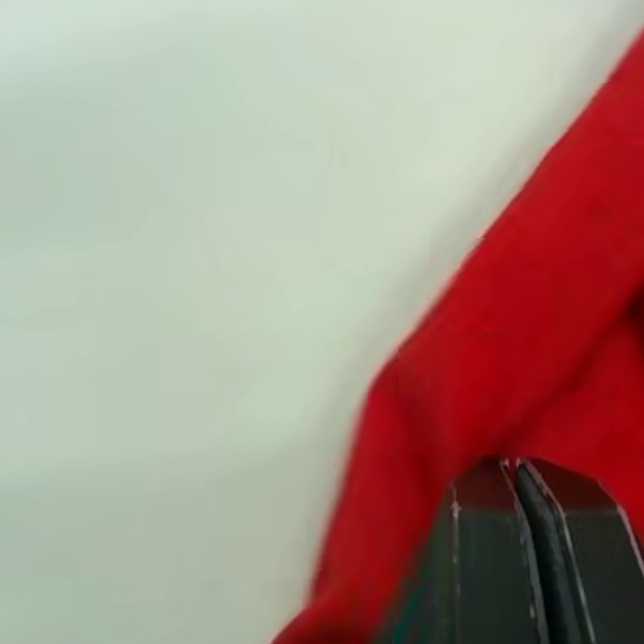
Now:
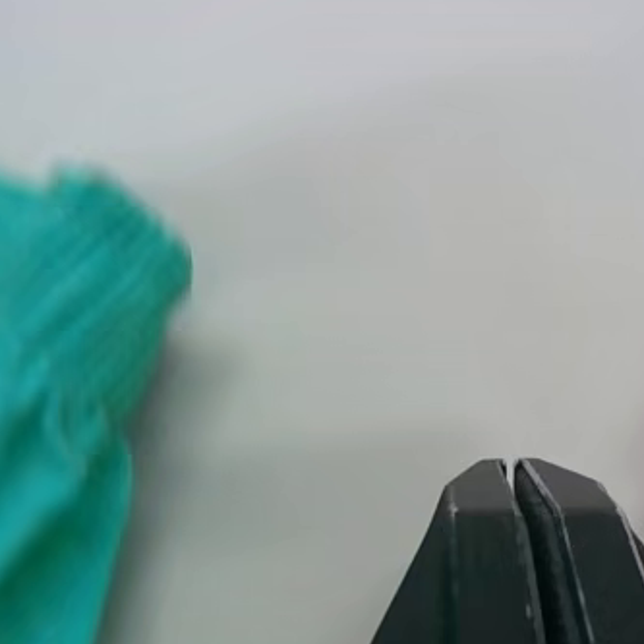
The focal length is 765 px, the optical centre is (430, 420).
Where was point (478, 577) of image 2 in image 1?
on the gripper
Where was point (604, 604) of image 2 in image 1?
on the gripper
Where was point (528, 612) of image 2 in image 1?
on the gripper
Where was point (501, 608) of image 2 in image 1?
on the gripper
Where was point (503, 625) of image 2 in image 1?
on the gripper
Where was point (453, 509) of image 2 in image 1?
on the gripper
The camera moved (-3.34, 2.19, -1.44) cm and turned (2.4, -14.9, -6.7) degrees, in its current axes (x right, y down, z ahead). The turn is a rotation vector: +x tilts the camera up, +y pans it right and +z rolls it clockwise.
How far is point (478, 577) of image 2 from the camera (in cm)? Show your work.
In image 1: it moves with the camera, so can't triangulate
Depth ≈ 6.6 cm
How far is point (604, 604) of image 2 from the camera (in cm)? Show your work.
In image 1: it moves with the camera, so can't triangulate
Depth ≈ 6.4 cm
